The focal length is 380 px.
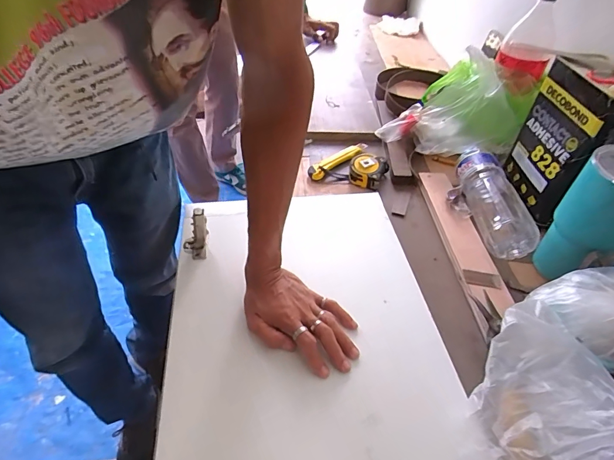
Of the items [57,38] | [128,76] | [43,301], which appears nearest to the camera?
[57,38]

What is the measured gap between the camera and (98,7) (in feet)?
0.717

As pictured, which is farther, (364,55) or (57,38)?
(364,55)

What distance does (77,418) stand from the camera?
101.5 cm

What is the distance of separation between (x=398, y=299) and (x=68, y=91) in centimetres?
44.8

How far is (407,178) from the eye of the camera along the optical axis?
29.67 inches

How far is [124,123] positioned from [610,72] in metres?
0.706

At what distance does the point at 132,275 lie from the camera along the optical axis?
780 millimetres

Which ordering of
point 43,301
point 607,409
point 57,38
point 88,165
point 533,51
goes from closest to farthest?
1. point 57,38
2. point 607,409
3. point 88,165
4. point 43,301
5. point 533,51

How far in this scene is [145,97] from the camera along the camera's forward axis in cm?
29.8

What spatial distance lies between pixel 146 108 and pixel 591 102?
0.601m

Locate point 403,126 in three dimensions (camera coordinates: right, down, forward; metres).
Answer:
(0.203, -0.217, 0.800)

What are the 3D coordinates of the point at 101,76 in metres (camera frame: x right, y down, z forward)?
(-0.139, -0.104, 0.257)

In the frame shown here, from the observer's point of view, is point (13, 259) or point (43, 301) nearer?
point (13, 259)

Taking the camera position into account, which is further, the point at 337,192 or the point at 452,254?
the point at 337,192

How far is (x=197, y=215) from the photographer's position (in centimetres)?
54.0

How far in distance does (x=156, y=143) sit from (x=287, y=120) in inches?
10.80

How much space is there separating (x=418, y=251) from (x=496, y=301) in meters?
0.143

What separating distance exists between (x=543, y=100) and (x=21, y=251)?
0.837 m

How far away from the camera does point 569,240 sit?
0.559 metres

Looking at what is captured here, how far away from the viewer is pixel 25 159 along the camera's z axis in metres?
0.277

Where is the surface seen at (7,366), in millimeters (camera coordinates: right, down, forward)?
(-844, 385, 1070)

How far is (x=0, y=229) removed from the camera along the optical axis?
46.5 centimetres
